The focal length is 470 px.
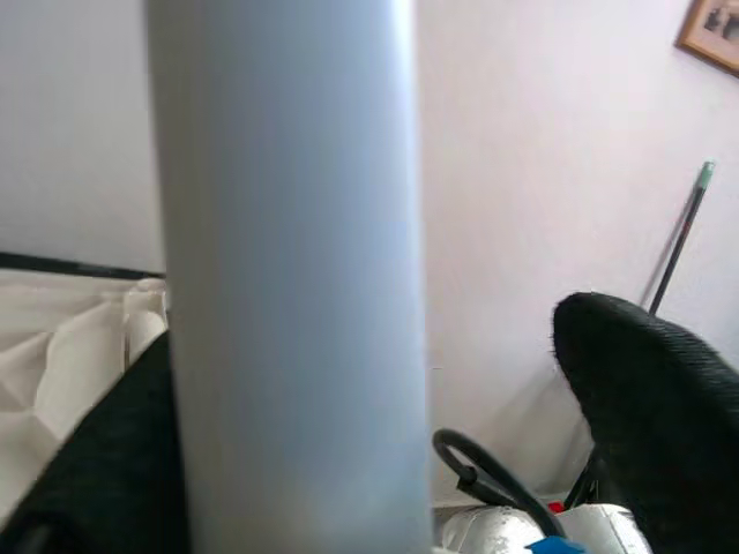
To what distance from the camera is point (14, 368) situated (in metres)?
0.45

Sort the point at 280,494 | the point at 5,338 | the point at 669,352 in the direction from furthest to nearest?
1. the point at 5,338
2. the point at 669,352
3. the point at 280,494

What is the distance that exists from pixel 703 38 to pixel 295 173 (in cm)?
118.0

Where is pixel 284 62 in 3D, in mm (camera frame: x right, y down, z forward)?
(-10, -25, 54)

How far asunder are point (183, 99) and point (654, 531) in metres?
0.11

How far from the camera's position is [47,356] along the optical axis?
1.582ft

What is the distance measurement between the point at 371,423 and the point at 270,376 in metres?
0.01

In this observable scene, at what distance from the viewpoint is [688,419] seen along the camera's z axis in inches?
2.51

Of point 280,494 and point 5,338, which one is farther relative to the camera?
point 5,338

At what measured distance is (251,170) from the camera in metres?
0.05

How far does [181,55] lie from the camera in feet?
0.29

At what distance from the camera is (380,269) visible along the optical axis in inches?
2.23

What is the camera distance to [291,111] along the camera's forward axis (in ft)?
0.18

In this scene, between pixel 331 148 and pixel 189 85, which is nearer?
pixel 331 148

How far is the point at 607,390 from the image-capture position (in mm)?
79

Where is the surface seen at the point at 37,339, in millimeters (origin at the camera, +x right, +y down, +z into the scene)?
(-369, 69, 512)

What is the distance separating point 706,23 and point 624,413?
1148 millimetres

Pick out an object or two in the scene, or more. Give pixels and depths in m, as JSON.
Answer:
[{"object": "leg", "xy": [289, 289], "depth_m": 0.050}]
